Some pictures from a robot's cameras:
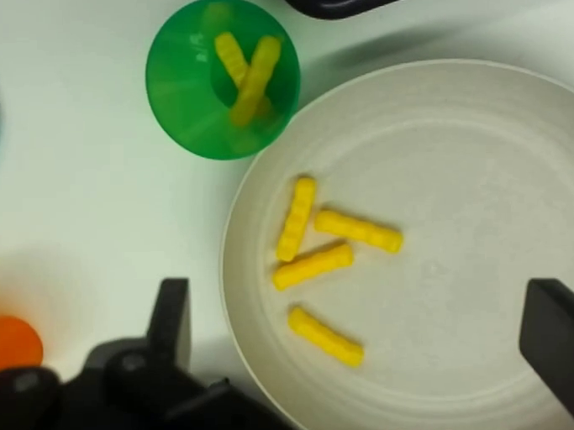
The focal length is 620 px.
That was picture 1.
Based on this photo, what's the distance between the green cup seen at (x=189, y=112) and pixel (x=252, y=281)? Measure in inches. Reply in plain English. Measured in 3D, the distance from the green cup seen at (x=189, y=112) to pixel (x=252, y=281) is 4.5 inches.
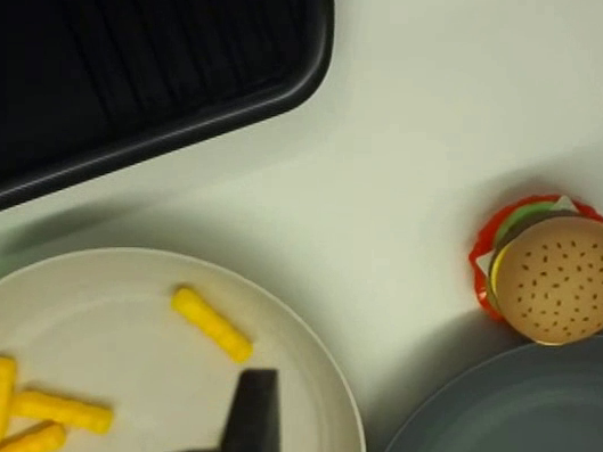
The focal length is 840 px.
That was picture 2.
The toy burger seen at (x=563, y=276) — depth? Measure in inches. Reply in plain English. The depth at the toy burger seen at (x=563, y=276) is 15.7 inches.
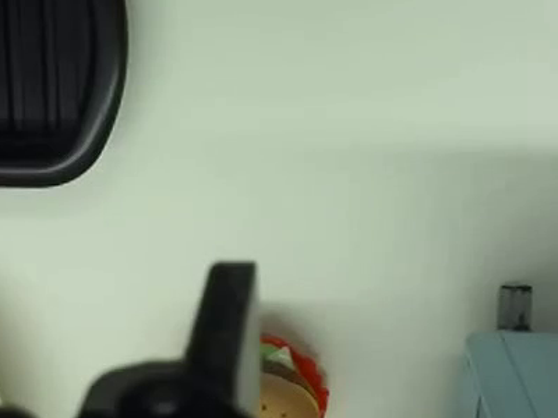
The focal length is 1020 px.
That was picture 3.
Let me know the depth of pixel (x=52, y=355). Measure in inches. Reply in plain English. In camera coordinates, pixel (x=52, y=355) has a depth of 22.4 inches.
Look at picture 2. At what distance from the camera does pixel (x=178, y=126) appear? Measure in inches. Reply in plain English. The estimated depth of pixel (x=178, y=126) from the camera is 16.5 inches.
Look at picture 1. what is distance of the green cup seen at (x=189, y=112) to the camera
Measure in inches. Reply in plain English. Looking through the camera, the green cup seen at (x=189, y=112) is about 13.4 inches away.
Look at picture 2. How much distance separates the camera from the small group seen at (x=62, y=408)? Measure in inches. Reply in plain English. The range from the camera to the small group seen at (x=62, y=408) is 18.4 inches.
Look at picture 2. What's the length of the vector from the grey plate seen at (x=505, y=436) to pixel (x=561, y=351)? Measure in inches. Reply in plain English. The real-world distance between the grey plate seen at (x=505, y=436) and pixel (x=561, y=351) is approximately 2.5 inches.
